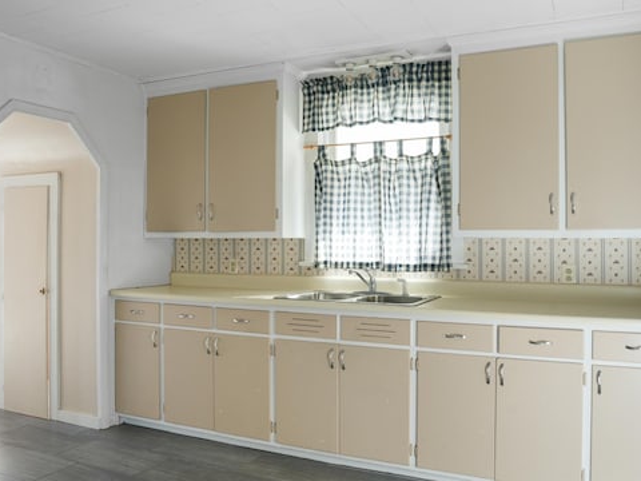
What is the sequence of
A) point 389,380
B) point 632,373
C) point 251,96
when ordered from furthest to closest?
point 251,96, point 389,380, point 632,373

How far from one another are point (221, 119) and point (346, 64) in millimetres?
943

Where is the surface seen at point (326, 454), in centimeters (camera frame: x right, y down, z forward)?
(3, 123, 345)

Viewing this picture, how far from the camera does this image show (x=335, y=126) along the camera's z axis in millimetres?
4038

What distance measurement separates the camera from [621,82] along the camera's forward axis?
3.07 metres

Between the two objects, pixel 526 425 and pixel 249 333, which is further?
pixel 249 333

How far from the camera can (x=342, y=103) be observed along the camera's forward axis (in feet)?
13.2

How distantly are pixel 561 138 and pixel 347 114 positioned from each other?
140cm

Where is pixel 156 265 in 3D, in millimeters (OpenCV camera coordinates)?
(-1258, 190, 4622)

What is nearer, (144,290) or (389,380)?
(389,380)

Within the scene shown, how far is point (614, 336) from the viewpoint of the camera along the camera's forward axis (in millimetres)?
2770

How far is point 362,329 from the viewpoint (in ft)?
10.9

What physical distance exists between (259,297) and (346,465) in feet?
3.66

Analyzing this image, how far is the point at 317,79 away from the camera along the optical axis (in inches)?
162

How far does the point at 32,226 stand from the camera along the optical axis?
14.5 ft

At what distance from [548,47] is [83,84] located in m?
2.92

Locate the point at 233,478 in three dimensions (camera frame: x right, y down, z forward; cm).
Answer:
(-47, 129, 326)

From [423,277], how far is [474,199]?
2.31 feet

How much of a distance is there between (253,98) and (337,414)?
212cm

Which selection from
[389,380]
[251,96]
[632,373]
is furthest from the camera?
[251,96]

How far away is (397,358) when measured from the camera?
3.22 meters

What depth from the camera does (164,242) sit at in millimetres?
4715

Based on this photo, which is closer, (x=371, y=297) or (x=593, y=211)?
(x=593, y=211)
